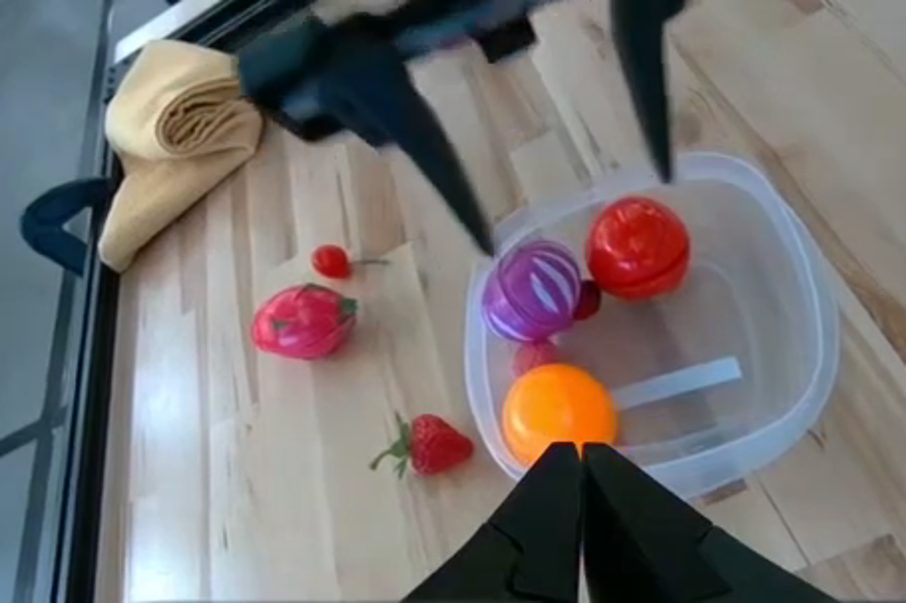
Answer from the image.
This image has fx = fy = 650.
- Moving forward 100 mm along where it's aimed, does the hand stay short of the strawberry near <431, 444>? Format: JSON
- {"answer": true}
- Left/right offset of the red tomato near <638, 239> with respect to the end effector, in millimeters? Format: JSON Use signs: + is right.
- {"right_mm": 40}
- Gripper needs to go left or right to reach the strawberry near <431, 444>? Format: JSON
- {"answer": "left"}
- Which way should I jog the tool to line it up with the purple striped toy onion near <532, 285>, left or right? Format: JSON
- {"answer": "left"}
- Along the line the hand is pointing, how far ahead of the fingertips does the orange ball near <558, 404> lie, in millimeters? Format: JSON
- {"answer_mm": 162}
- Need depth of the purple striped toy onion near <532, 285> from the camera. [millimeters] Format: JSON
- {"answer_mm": 309}
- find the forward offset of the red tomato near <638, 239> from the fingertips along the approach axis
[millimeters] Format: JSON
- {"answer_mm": 212}
